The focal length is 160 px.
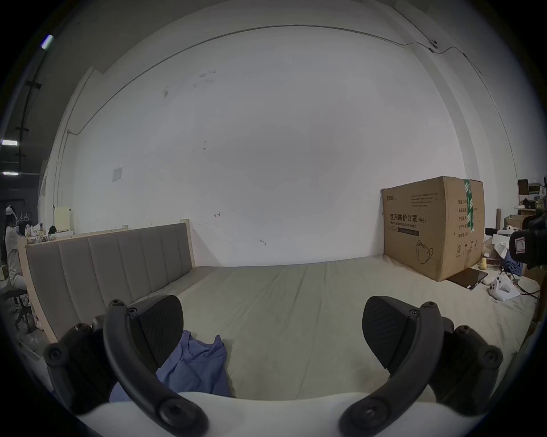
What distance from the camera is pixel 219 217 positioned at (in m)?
1.18

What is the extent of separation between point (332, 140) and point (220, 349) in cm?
132.5

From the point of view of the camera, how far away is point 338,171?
107.5 cm

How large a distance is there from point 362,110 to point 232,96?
1108mm

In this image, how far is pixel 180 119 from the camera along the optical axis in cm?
115.8

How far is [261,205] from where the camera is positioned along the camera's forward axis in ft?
3.75

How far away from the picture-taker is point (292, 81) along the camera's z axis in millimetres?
1057

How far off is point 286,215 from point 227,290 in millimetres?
629

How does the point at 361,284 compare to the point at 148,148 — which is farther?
the point at 148,148

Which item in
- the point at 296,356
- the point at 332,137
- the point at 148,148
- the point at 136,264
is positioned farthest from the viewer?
the point at 148,148

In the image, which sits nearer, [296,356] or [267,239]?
[296,356]

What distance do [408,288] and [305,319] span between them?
1.608 ft

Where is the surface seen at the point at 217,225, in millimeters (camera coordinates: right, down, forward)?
(-429, 47, 1181)

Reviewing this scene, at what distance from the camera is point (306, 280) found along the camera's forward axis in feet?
2.68

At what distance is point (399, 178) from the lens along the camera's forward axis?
102.2cm

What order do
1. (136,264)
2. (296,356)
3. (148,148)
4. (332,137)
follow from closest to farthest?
(296,356), (136,264), (332,137), (148,148)

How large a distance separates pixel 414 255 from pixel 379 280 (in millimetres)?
309

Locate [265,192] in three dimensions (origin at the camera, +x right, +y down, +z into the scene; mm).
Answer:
(-56, -190, 1134)

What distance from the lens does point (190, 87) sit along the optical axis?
113.8 centimetres

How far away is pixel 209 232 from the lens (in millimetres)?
1189

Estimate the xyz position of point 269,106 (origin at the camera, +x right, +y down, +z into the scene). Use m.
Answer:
(-0.038, -0.898, 1.092)

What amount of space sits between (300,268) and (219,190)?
0.80 m

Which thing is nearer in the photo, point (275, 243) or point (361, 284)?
point (361, 284)
